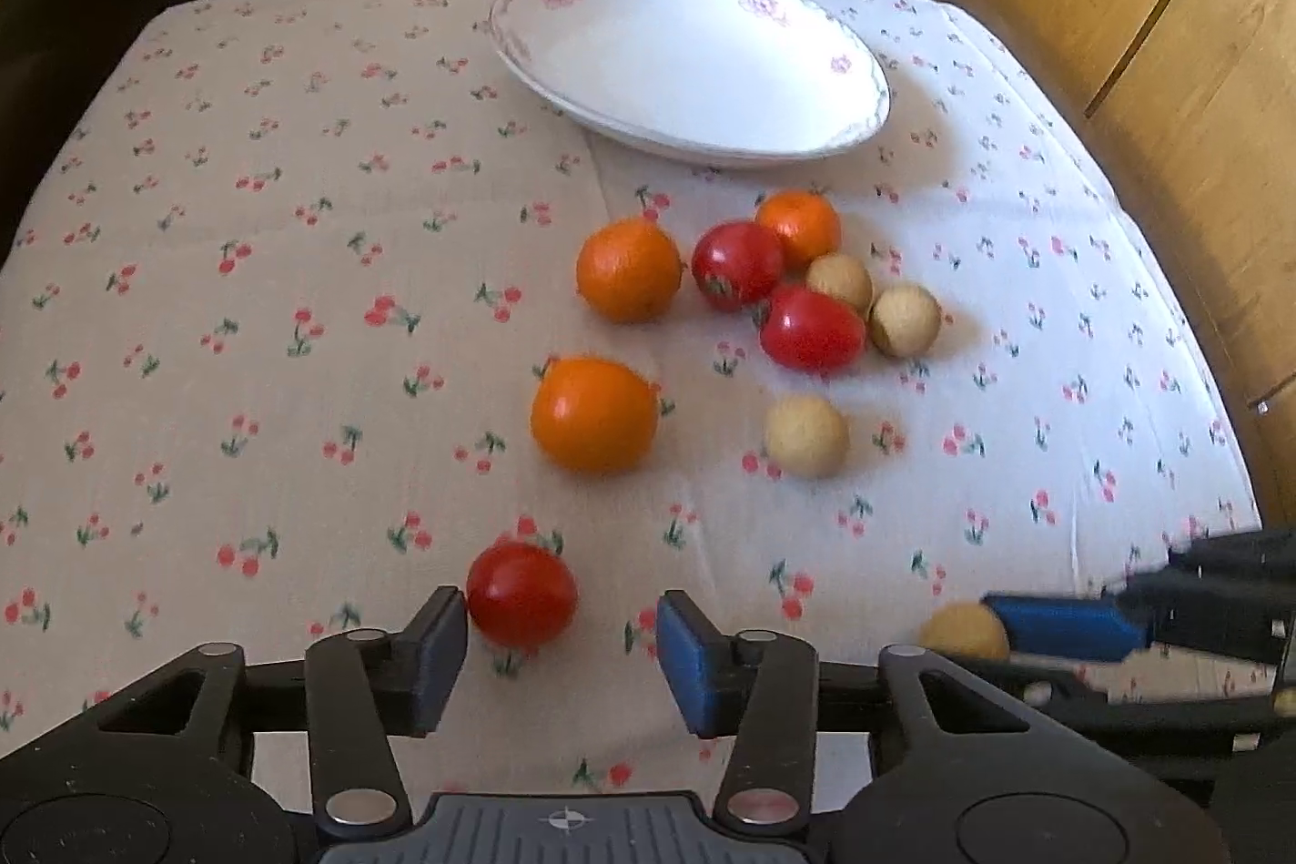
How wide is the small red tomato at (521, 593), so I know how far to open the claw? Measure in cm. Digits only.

3

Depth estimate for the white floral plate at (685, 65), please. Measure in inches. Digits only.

12

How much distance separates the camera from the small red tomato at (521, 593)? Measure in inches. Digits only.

6

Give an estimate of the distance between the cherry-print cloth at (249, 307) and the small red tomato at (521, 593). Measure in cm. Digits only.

14

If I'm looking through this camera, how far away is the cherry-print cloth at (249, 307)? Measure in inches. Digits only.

9

